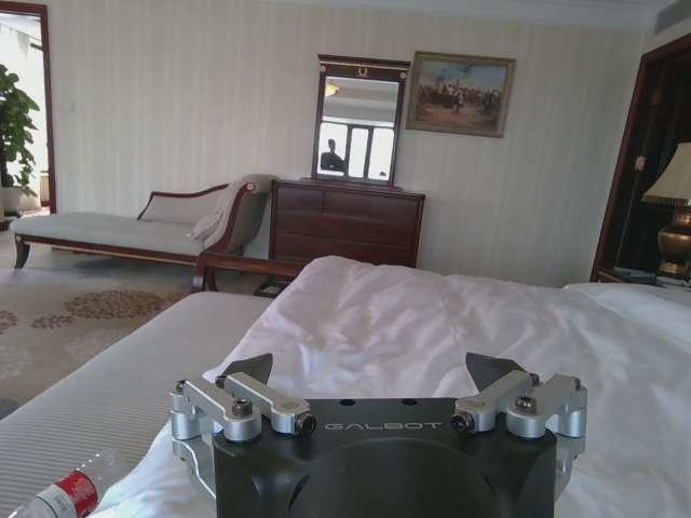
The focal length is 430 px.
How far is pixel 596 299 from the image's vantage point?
160.3cm

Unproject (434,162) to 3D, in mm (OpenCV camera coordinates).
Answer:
(732, -865, 3589)

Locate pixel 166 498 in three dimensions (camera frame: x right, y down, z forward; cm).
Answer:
(-17.8, 22.9, 41.5)

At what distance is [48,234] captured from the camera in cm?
316.0

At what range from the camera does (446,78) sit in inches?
135.03

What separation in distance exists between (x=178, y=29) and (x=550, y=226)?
3527 millimetres

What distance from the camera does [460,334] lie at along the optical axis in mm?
1058

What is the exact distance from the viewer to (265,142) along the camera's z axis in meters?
3.643

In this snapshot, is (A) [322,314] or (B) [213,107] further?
(B) [213,107]

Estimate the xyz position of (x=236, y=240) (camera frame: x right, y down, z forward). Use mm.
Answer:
(-837, -187, 3215)

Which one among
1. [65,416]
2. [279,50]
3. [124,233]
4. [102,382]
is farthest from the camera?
[279,50]

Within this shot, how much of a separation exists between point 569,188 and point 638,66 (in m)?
1.036

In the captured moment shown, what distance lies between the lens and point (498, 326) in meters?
1.163

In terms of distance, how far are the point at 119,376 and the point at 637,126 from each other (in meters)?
3.866

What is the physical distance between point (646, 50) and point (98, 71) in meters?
4.437

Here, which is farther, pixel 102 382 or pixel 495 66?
pixel 495 66

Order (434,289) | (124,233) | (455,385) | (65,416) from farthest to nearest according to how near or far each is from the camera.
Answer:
(124,233), (434,289), (65,416), (455,385)

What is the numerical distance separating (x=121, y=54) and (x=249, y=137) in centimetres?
127.2

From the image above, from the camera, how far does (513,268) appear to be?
3731 mm

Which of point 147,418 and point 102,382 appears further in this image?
point 102,382

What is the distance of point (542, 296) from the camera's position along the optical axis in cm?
155.7

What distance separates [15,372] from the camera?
1.885 meters

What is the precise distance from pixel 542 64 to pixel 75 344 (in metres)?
3.781
